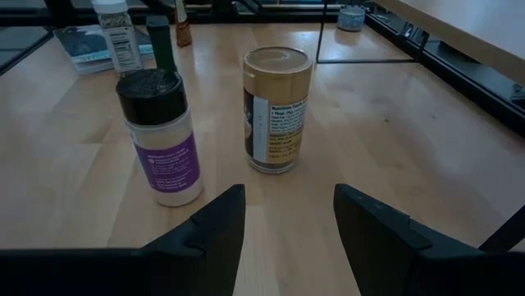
### Should the gripper move to the right or to the left in order to line up with the black-lidded garlic powder jar @ <160, 136>?
left

### Keeping the black-lidded garlic powder jar @ <160, 136> where it is, which way must the tan-lidded jar @ <278, 108> be moved to reach it, right or left?
left

### Would the gripper's fingertips be past the tan-lidded jar @ <278, 108> after a 6 centimetres push forward? Write 1 for yes and 0 for no.
0

